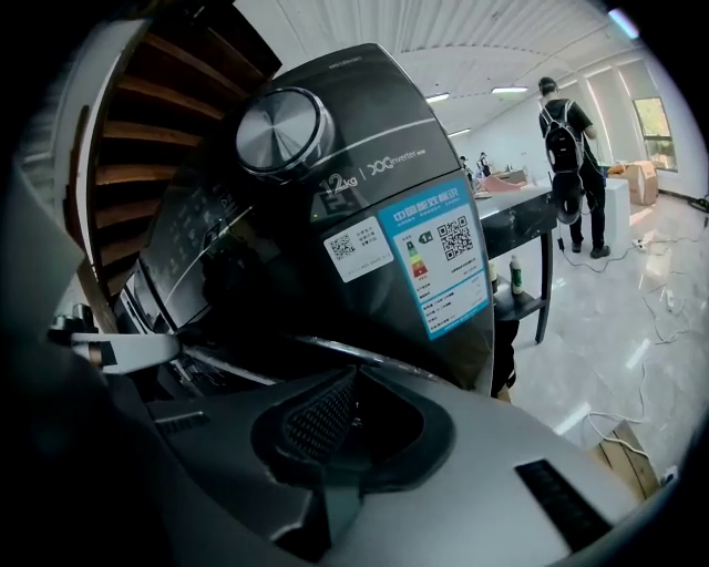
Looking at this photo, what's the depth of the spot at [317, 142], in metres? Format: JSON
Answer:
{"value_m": 0.079}
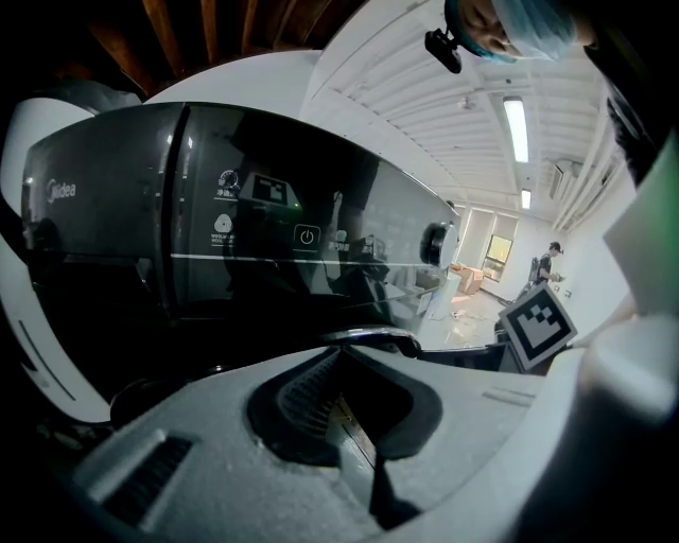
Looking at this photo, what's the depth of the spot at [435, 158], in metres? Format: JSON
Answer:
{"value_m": 2.878}
